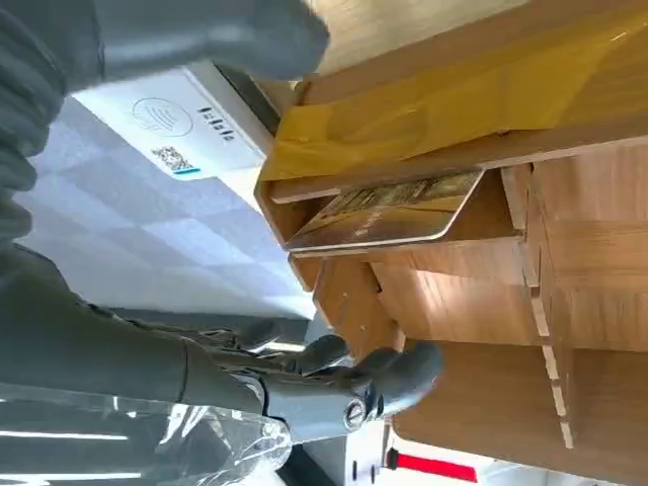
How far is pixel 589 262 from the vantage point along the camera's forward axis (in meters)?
0.193

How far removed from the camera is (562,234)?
0.190 m

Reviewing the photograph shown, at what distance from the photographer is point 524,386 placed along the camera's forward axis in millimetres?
243

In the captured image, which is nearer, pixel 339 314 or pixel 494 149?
pixel 494 149

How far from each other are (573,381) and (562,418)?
27 millimetres

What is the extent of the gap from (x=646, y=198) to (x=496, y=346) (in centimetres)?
13.5

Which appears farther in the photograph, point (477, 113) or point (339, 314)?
point (339, 314)

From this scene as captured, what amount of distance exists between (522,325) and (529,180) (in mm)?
114

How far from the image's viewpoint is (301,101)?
0.749 ft

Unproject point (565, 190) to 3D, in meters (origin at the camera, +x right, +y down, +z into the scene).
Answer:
(0.093, -0.020, 0.167)

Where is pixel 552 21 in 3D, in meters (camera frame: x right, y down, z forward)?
(0.086, -0.084, 0.164)

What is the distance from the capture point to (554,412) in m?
0.228

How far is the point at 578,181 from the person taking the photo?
0.530 ft

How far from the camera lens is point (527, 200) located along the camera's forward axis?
164 mm

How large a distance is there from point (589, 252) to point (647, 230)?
0.023m

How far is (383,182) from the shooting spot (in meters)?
0.170

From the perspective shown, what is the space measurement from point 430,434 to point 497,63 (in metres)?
0.200

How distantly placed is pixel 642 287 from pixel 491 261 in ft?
0.214

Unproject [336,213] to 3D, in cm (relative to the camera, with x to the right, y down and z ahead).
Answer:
(0.5, -1.1, 16.6)

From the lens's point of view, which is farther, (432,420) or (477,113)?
(432,420)

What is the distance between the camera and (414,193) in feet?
0.496
